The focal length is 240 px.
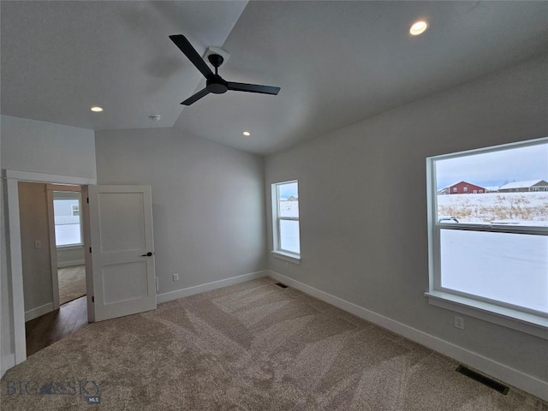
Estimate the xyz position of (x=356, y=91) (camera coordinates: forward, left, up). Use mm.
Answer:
(2430, -847, 1171)

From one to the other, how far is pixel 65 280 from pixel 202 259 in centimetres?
358

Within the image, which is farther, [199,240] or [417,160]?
[199,240]

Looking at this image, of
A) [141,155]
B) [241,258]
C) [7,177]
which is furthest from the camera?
[241,258]

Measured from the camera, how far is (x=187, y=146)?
13.8 feet

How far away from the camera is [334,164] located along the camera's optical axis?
349 cm

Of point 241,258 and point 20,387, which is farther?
point 241,258

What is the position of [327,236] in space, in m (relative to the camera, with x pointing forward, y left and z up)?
(3.68, -0.83, -0.48)

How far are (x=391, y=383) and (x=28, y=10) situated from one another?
3.70 meters

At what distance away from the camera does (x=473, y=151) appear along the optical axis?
7.21 feet

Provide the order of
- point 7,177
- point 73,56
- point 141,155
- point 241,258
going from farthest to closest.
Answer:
point 241,258
point 141,155
point 7,177
point 73,56

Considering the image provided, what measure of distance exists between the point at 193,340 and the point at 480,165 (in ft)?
11.6

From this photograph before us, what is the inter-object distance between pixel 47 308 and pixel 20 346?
1.52 metres

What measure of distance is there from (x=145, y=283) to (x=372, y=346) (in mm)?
3257

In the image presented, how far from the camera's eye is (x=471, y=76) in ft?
6.77

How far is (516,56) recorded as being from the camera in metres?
1.80

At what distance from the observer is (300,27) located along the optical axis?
1.70 meters

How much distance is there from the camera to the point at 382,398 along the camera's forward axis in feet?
6.19

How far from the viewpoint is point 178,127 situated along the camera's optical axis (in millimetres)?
4043

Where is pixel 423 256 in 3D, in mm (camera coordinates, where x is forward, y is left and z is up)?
(2508, -1580, -539)

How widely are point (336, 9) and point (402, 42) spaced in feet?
1.93

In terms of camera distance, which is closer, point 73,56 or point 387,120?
point 73,56

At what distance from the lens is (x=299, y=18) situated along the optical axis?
162 cm
